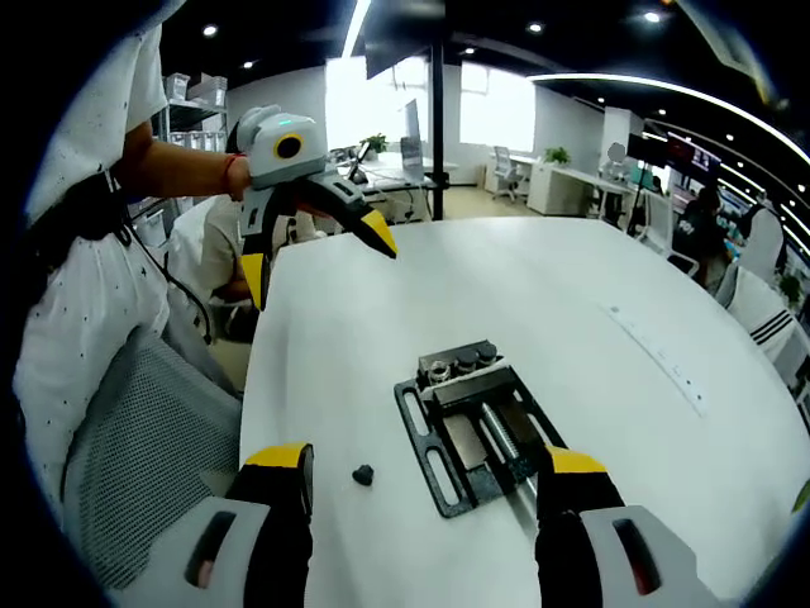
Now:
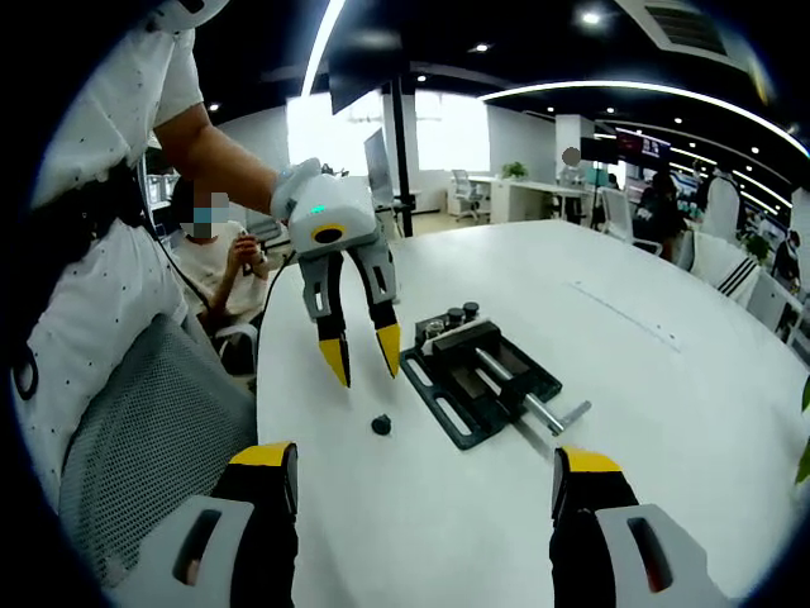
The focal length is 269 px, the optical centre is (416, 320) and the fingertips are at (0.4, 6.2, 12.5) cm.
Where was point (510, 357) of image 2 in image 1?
[520, 417]
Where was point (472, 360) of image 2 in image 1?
[477, 413]
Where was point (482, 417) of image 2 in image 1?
[473, 491]
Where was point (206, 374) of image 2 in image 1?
[189, 388]
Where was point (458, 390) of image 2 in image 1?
[453, 453]
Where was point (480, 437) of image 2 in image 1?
[466, 507]
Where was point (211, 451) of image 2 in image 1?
[199, 469]
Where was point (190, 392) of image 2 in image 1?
[173, 409]
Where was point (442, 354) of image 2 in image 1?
[442, 407]
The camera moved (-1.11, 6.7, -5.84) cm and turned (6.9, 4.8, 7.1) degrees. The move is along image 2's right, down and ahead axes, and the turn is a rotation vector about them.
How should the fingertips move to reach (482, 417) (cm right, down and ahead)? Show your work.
Same point in image 1: (473, 491)
Lens distortion: too large to triangulate
Depth ≈ 22.9 cm
Right of the camera ≈ 6.0 cm
Down from the camera ≈ 8.8 cm
Offset = (right, down, depth) - fingertips = (6.0, 8.8, 22.9) - (0.4, 6.2, 12.5) = (5.6, 2.6, 10.4) cm
Would the fingertips close on that exact spot? no
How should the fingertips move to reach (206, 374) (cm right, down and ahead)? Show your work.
Same point in image 1: (189, 388)
Lens distortion: too large to triangulate
Depth ≈ 23.5 cm
Right of the camera ≈ -24.1 cm
Down from the camera ≈ 6.2 cm
Offset = (right, down, depth) - fingertips = (-24.1, 6.2, 23.5) - (0.4, 6.2, 12.5) = (-24.5, 0.0, 11.0) cm
Would the fingertips close on that exact spot? no
